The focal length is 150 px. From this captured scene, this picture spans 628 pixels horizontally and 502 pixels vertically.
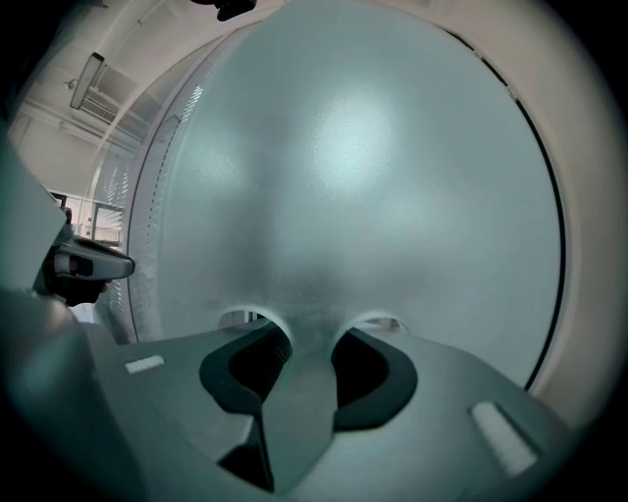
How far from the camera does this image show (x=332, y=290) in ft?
0.326

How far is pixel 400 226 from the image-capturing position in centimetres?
9.5

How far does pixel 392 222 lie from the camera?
96mm

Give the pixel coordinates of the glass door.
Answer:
(373, 186)
